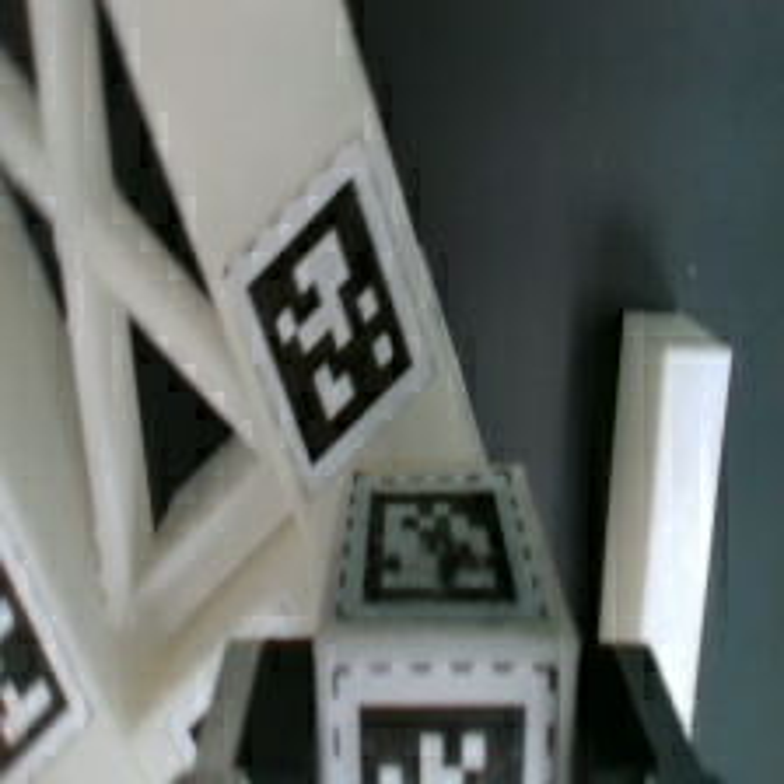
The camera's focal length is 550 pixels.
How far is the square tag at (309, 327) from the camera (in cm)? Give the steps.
Physical size ≈ 2.4 cm
Edges: (254, 350), (403, 289)
Size in pixels = √((403 − 254)² + (350 − 289)²) = 161 px
Distance from the camera = focal length × physical size / size in pixels = 550 × 2.4 / 161 = 8.2 cm
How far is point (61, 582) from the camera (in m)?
0.10
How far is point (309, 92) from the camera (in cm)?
8.2
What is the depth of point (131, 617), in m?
0.10
